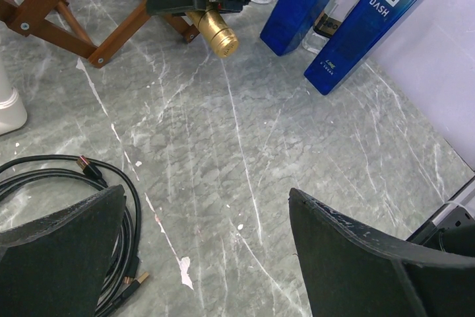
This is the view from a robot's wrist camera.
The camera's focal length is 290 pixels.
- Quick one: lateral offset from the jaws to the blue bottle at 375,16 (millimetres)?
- Just about 229mm right.
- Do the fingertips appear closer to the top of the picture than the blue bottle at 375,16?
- No.
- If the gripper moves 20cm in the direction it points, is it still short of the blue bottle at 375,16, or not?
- Yes
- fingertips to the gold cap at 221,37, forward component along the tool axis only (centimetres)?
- Around 20.0cm forward.
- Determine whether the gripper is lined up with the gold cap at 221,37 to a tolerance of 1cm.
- No
